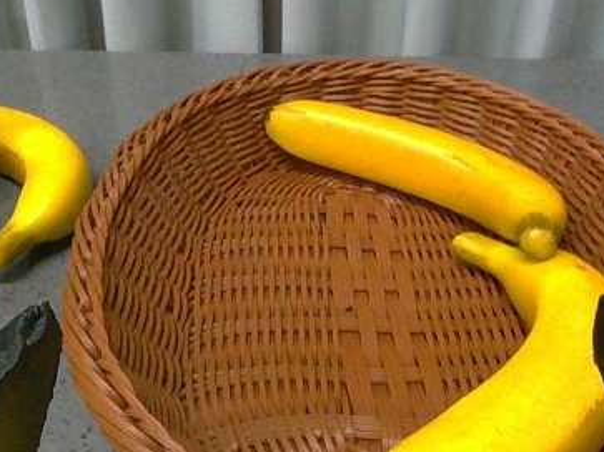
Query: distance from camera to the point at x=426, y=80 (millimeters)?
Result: Roughly 416 millimeters from the viewpoint.
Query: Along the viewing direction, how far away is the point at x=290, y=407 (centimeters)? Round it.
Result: 27 centimeters, roughly.
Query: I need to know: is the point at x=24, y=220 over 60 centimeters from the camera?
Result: no
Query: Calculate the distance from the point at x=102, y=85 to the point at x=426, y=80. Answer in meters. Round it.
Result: My estimate is 0.29 meters.
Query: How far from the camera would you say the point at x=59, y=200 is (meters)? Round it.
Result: Estimated at 0.35 meters.
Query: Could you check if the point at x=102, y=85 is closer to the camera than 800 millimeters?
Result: yes
